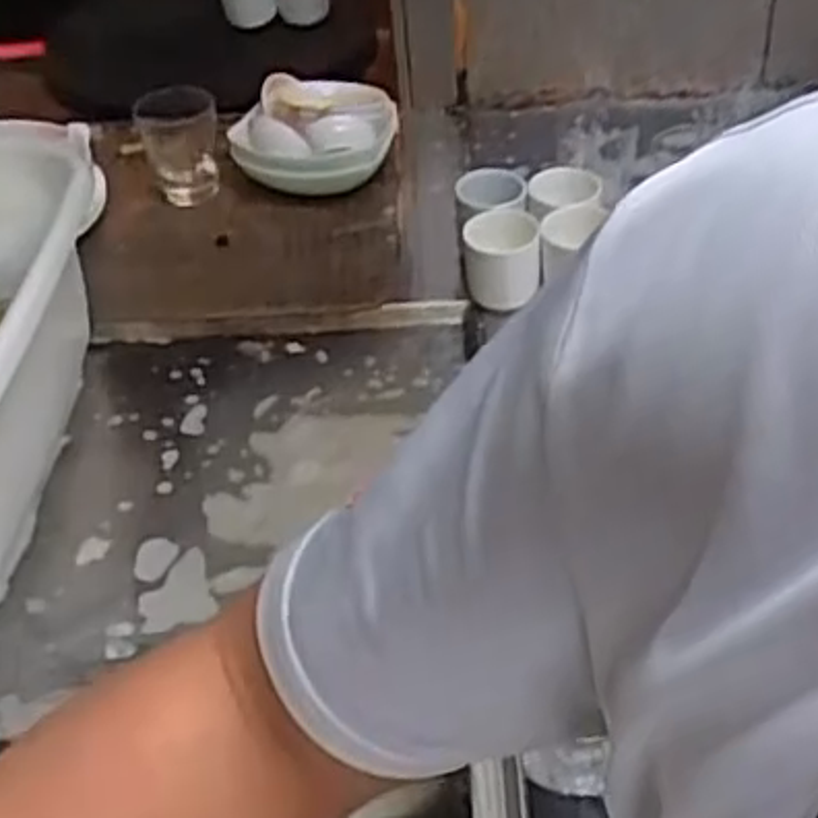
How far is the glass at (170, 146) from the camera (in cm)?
119.5
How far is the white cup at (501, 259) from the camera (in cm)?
102.8
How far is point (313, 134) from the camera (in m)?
1.141
